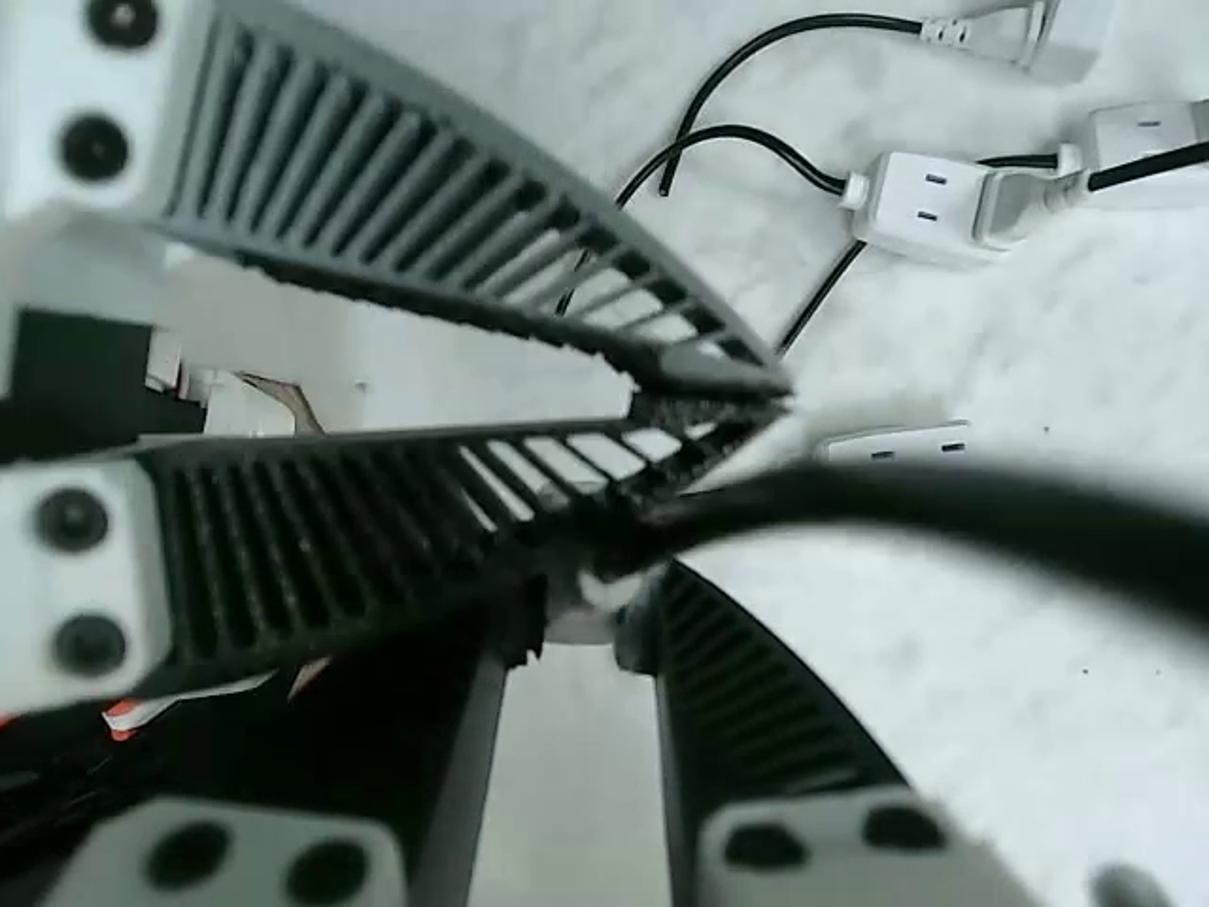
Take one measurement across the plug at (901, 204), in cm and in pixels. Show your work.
True size: about 4.3 cm
Edges: (846, 196), (976, 217)
Apparent size = sqrt((976 - 846)^2 + (217 - 196)^2) = 132 px
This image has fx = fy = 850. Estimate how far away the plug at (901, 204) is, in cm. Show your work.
Distance from the camera = focal length * true size / apparent size = 850 * 4.3 / 132 = 27.7 cm
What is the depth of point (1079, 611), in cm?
27.1
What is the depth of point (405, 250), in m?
0.08
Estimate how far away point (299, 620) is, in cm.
8.4
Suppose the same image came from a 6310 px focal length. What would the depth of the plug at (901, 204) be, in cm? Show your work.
Distance from the camera = focal length * true size / apparent size = 6310 * 4.3 / 132 = 205.6 cm
